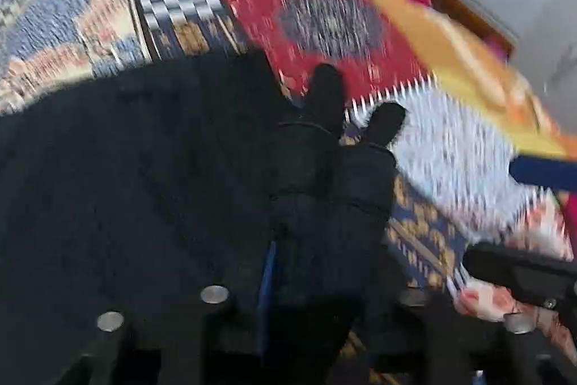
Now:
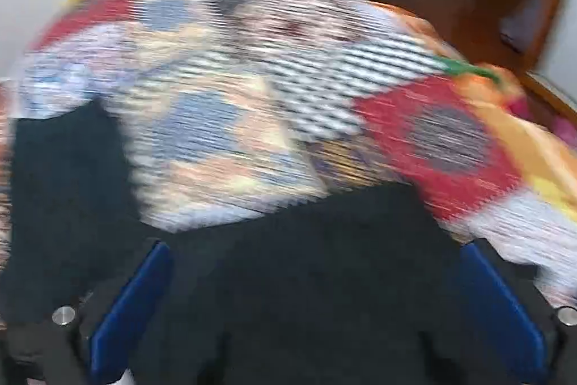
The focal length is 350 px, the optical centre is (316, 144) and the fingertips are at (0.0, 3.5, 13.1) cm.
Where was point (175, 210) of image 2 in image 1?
out of view
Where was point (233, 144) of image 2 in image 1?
[74, 34]
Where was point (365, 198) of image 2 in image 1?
[186, 63]
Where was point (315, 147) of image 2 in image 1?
[168, 33]
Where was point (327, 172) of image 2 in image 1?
[166, 51]
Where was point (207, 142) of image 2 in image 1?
[49, 35]
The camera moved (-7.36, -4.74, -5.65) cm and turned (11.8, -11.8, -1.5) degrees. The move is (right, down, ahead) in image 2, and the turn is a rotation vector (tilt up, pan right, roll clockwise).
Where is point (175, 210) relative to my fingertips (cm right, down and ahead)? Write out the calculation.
Same point in image 1: out of view, so can't triangulate
Depth ≈ 28.6 cm
Right of the camera ≈ -12.5 cm
Down from the camera ≈ 5.8 cm
From the fingertips = (right, down, depth) - fingertips = (-12.5, 5.8, 28.6) - (0.0, 3.5, 13.1) = (-12.5, 2.3, 15.5) cm
If I closed now, would that point be between the fingertips? no
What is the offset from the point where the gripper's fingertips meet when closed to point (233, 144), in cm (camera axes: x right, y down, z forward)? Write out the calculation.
Same point in image 1: (74, 34)
Lens distortion: too large to triangulate
Depth ≈ 36.4 cm
Right of the camera ≈ -8.9 cm
Down from the camera ≈ 0.0 cm
From the fingertips = (right, down, depth) - fingertips = (-8.9, 0.0, 36.4) - (0.0, 3.5, 13.1) = (-8.9, -3.5, 23.3) cm
If I closed now, would that point be between the fingertips? no
